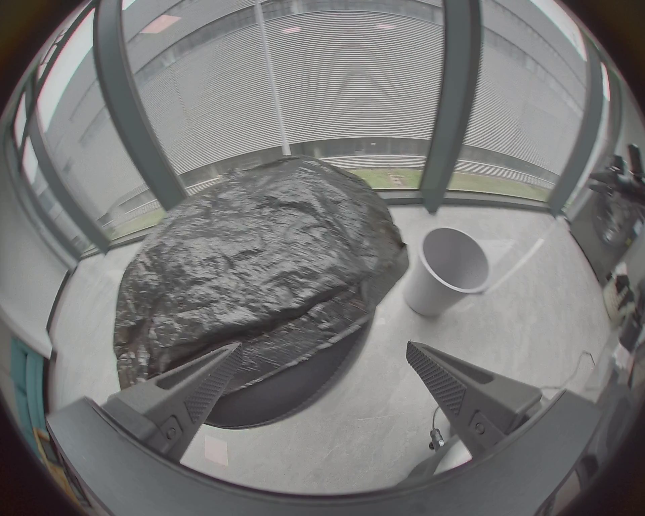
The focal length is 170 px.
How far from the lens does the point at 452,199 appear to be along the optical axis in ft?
2.766

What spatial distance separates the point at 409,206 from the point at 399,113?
0.478 metres

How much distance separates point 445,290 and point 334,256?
374 millimetres

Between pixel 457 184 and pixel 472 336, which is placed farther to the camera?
pixel 457 184

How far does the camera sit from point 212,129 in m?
0.605

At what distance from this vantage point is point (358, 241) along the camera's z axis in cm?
16.3

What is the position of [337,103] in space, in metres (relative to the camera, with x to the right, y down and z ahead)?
(0.062, -0.632, 0.562)

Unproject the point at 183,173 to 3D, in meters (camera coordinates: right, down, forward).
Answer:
(-0.782, -0.483, 0.753)

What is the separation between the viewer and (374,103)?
55.1 centimetres

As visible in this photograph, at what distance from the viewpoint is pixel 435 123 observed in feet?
1.933

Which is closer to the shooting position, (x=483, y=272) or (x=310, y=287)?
(x=310, y=287)

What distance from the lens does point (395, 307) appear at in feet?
1.885

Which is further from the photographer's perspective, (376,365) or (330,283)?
(376,365)

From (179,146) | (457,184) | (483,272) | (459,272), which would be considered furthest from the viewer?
(457,184)

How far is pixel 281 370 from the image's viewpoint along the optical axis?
0.108 metres

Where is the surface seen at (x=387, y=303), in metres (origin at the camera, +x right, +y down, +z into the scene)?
(0.230, 0.156, 0.588)

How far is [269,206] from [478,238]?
1005 mm

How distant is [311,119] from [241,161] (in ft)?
1.301

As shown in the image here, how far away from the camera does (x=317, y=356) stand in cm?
11.7

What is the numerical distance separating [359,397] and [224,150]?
1139mm

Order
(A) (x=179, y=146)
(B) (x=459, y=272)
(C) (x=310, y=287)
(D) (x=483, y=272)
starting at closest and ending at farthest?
(C) (x=310, y=287), (D) (x=483, y=272), (B) (x=459, y=272), (A) (x=179, y=146)

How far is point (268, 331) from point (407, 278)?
0.633 meters

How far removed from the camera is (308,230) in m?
0.163
